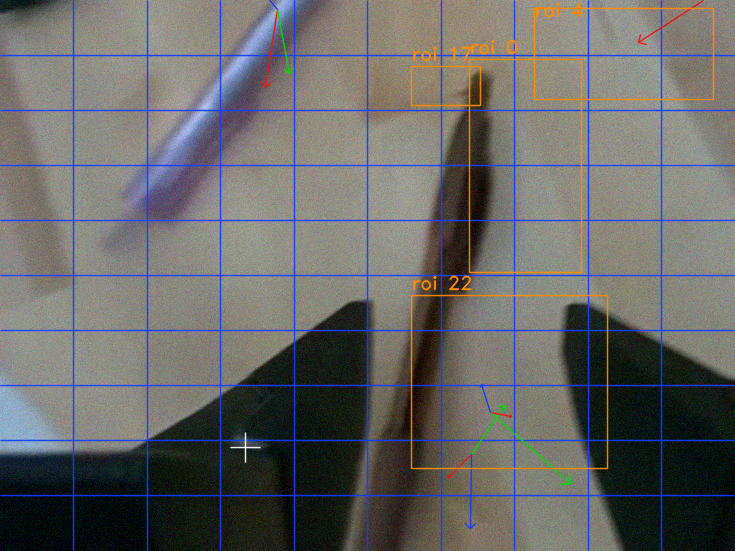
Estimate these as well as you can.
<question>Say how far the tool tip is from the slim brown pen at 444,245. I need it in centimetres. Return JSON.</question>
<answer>{"value_cm": 5.5}</answer>
